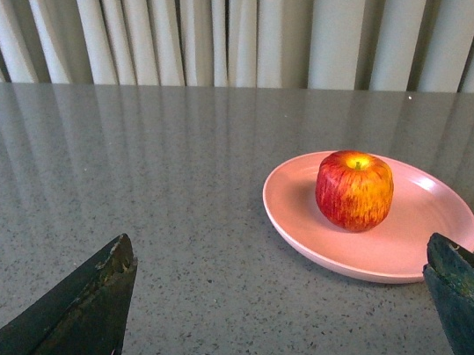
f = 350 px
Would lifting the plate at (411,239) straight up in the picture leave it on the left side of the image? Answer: No
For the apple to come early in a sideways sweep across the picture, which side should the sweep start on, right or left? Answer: Right
